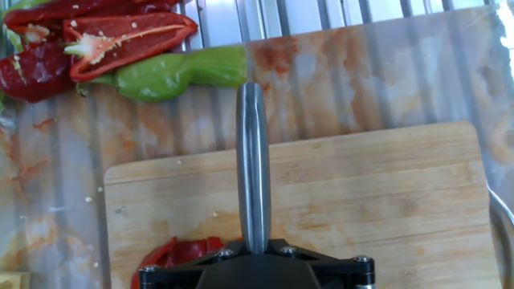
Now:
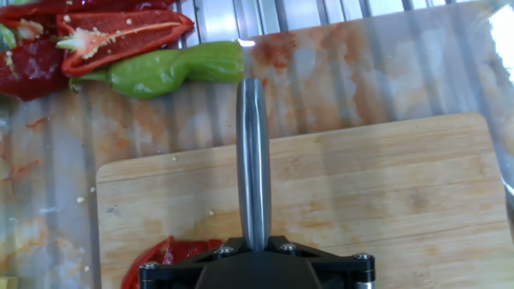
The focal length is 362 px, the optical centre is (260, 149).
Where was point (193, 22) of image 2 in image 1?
[197, 24]
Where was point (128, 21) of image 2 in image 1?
[134, 24]
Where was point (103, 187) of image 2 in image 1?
[111, 189]
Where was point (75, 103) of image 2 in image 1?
[82, 105]
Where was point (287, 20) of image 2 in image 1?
[289, 24]
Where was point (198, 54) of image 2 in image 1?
[203, 61]
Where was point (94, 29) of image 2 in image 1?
[100, 33]
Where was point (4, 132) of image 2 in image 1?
[11, 132]
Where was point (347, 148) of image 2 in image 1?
[344, 155]
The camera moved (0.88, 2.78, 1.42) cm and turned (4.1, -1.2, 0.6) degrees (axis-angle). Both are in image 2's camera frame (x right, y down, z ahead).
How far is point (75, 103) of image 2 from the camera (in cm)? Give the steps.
In image 1: (82, 105)
Lens distortion: small
Without the rotation = (82, 105) rotated by (-4.1, 1.2, -0.6) degrees = (92, 133)
Parallax in y = 133 - 103 = 30 px
Pixels from centre = 133 - 149 = -16 px
Depth = (focal length × move down - pixels from centre × move ahead) / parallax = (362 × 2.78 - (-16) × 1.42) / 30 = (1006.36 - (-22.72)) / 30 = 1029.08 / 30 = 34.3 cm
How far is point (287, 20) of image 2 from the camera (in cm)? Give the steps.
In image 1: (289, 24)
Lens distortion: small
Without the rotation = (289, 24) rotated by (-4.1, 1.2, -0.6) degrees = (295, 52)
Parallax in y = 52 - 20 = 32 px
Pixels from centre = 52 - 149 = -97 px
Depth = (focal length × move down - pixels from centre × move ahead) / parallax = (362 × 2.78 - (-97) × 1.42) / 32 = (1006.36 - (-137.74)) / 32 = 1144.1 / 32 = 35.8 cm
